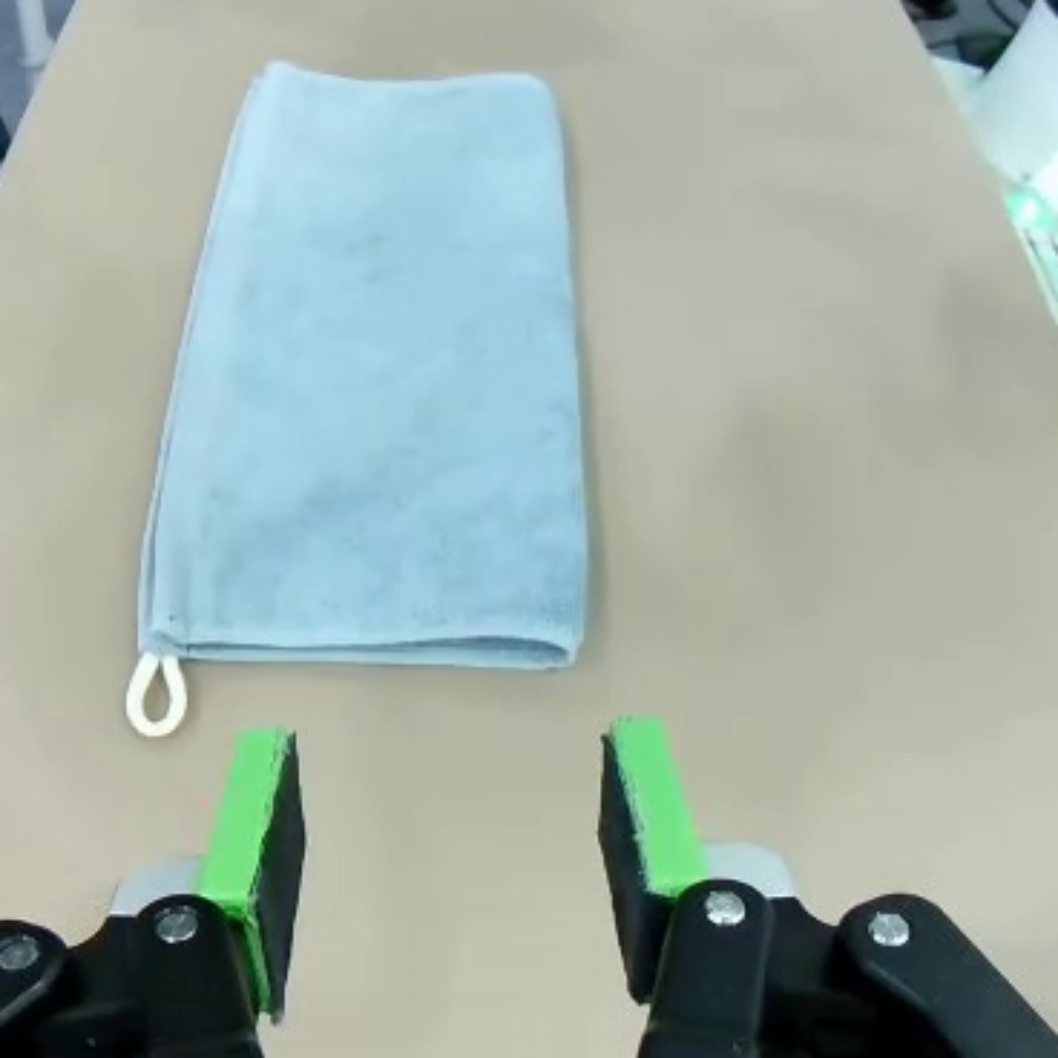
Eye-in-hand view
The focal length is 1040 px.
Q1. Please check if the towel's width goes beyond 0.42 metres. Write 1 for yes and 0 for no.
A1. 0

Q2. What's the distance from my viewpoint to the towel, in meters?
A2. That's 0.445 metres.

